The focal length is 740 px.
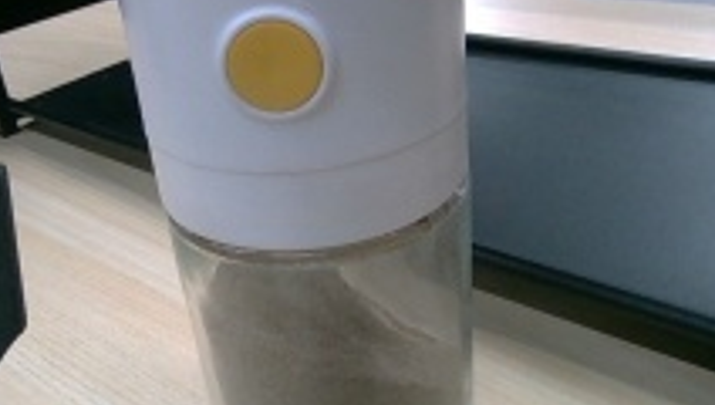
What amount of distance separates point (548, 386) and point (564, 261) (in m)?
0.049

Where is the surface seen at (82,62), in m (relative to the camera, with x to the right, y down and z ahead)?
(-0.200, -0.102, 0.514)

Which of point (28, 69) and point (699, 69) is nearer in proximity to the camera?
point (699, 69)

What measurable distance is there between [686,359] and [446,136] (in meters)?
0.126

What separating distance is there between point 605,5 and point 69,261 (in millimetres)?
408

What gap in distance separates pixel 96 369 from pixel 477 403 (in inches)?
4.61

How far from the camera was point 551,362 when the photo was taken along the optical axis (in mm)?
221

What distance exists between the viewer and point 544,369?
0.716ft

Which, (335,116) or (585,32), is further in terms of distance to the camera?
(585,32)

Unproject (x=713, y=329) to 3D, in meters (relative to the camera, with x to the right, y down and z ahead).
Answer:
(0.095, 0.033, 0.208)

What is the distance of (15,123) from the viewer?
1.345ft

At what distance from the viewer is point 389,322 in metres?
0.145

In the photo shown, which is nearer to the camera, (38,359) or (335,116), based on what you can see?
(335,116)

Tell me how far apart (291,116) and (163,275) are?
0.173 m

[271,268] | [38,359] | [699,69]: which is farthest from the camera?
[699,69]

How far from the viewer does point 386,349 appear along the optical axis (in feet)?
0.484

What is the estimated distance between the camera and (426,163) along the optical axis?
13.3 cm

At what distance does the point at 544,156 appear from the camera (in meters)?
0.310

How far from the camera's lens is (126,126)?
1.210 ft

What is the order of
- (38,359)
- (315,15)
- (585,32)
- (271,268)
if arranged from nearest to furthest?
(315,15), (271,268), (38,359), (585,32)

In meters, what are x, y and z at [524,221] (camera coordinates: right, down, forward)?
(0.059, 0.006, 0.269)

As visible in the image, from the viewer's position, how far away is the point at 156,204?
323 millimetres

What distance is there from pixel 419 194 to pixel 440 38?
28mm
